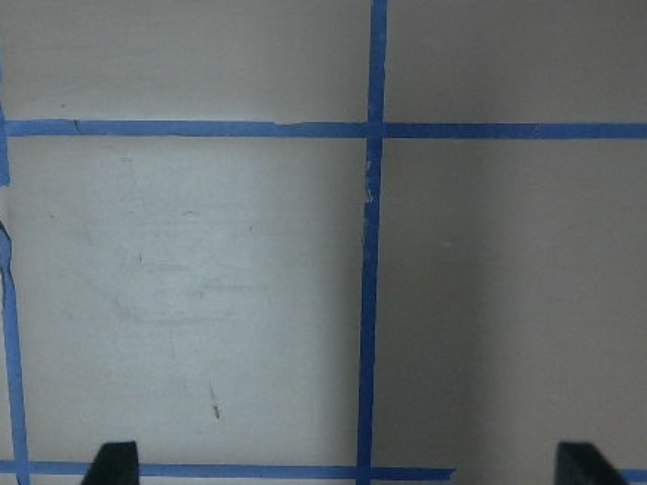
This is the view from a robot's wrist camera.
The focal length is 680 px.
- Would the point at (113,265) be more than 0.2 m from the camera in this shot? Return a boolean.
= True
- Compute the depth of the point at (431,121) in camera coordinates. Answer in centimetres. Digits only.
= 43.3
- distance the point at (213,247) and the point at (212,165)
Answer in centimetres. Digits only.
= 5.5
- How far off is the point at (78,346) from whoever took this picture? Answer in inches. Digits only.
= 18.2
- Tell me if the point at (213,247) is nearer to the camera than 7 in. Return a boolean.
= False
